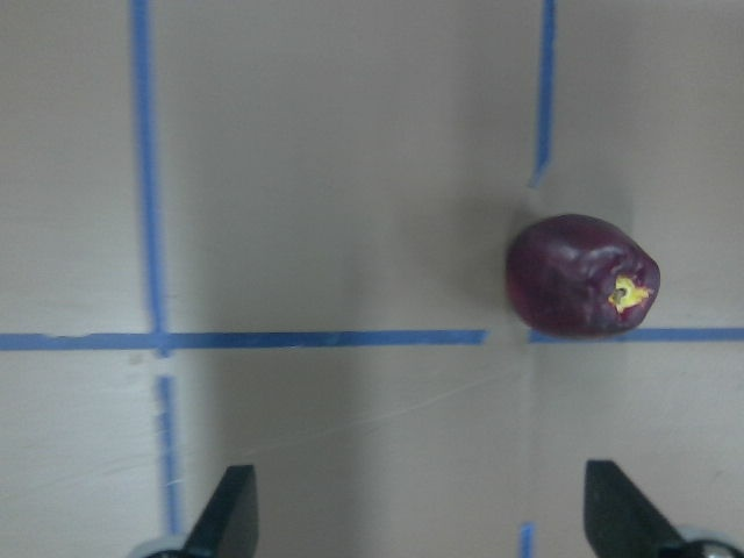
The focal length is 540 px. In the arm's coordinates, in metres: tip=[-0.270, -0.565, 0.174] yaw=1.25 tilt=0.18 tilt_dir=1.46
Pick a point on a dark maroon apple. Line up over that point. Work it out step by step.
Dark maroon apple: pixel (579, 278)
Going straight down, the gripper lands at: (346, 349)
Gap right in the picture ≈ 0.118 m
Gap up in the picture ≈ 0.047 m
Picture right, in the arm's axes = (cos(yaw), sin(yaw)) = (cos(1.25), sin(1.25)) = (0.315, 0.949)
Picture up, in the arm's axes = (-sin(yaw), cos(yaw)) = (-0.949, 0.315)
Move = gap right · picture right + gap up · picture up = 0.118 · (0.315, 0.949) + 0.047 · (-0.949, 0.315) = (-0.007, 0.127) m
Goal = tip + move = (-0.270, -0.565) + (-0.007, 0.127) = (-0.277, -0.438) m
Length of the move = √((-0.007)² + 0.127²) = 0.127 m
Lined up to begin with (within 0.02 m)? 0.127 ≥ 0.02, so no
